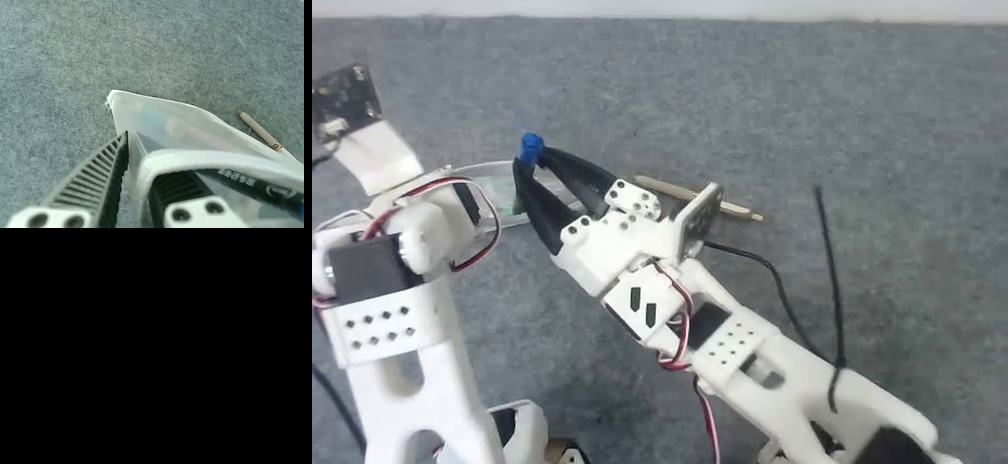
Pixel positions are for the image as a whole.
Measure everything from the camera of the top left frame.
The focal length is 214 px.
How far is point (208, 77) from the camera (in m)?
0.296
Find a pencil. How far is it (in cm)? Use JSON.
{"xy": [259, 129], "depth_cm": 28.7}
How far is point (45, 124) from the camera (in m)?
0.262
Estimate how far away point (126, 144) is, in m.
0.128
